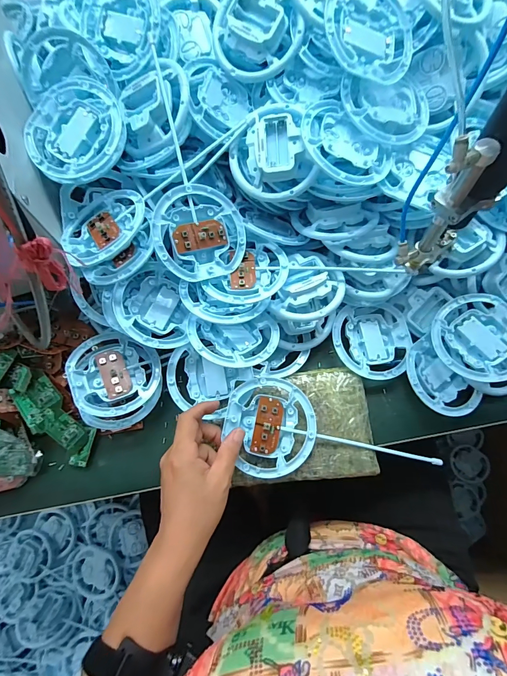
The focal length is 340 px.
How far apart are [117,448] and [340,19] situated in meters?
0.531

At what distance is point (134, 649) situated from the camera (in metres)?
0.266

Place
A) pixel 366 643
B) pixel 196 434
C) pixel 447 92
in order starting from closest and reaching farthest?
pixel 366 643, pixel 196 434, pixel 447 92

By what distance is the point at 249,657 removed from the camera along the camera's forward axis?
0.201 m

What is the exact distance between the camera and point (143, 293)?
1.298 feet

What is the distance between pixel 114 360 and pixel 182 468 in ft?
0.560

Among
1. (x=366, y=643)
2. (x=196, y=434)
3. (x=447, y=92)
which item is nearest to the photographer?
(x=366, y=643)

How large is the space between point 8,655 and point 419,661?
0.960 m

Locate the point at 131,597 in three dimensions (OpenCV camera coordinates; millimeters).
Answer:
(-104, 222, 287)

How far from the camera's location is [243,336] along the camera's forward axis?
15.47 inches

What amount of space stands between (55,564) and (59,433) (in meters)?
0.522

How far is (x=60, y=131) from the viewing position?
0.369 metres

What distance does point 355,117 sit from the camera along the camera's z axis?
1.170 feet

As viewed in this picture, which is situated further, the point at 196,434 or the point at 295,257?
the point at 295,257

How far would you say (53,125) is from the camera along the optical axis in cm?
36.5

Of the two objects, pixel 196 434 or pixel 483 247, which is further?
pixel 483 247

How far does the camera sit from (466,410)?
1.299 feet

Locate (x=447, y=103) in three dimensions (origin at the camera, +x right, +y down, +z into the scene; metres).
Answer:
(0.224, -0.270, 0.387)

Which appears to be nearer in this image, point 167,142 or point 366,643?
point 366,643

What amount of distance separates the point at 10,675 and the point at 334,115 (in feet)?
3.824

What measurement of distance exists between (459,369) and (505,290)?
0.401 feet

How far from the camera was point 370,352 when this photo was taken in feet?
1.400

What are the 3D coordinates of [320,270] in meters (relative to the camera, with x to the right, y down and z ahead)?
(0.081, -0.082, 0.404)
